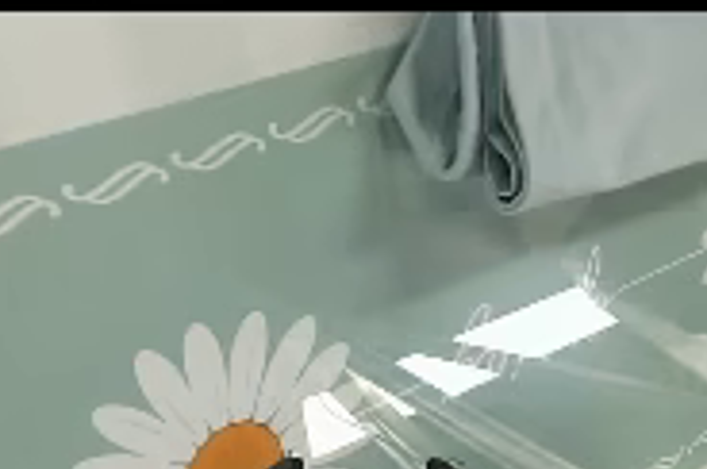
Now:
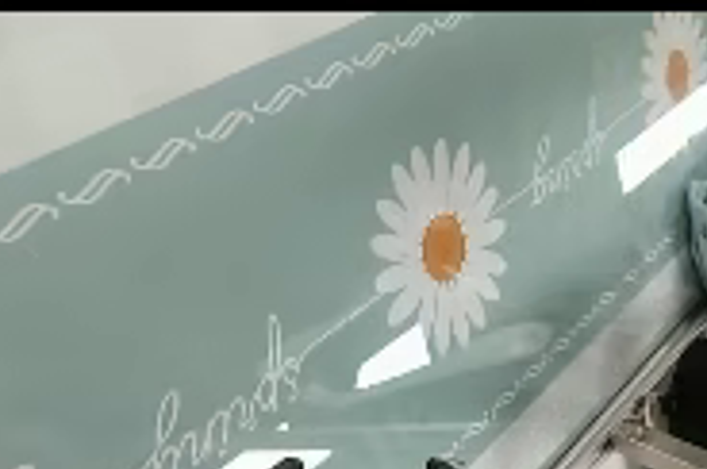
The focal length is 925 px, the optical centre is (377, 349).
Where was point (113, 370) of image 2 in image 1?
[437, 269]
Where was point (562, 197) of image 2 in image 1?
out of view
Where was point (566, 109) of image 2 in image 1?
out of view
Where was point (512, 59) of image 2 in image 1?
out of view
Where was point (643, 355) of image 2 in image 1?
out of view
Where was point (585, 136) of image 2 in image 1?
out of view
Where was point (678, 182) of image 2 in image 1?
out of view
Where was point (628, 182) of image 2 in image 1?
out of view
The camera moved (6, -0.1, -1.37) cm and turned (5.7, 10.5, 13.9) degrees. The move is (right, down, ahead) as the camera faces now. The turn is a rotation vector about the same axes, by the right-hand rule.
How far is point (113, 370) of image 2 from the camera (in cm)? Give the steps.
In image 1: (437, 269)
Lens distortion: small
Without the rotation = (437, 269) rotated by (-5.7, -10.5, -13.9) degrees = (259, 369)
Parallax in x = 259 - 113 = 146 px
Pixels from centre = 259 - 377 = -118 px
Depth = (focal length × move right - pixels from centre × move ahead) / parallax = (925 × 6 - (-118) × (-1.37)) / 146 = (5550 - 161.66) / 146 = 5388.34 / 146 = 36.9 cm
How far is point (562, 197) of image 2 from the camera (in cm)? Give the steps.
In image 1: out of view, so can't triangulate
Depth by eye ≈ 60.3 cm
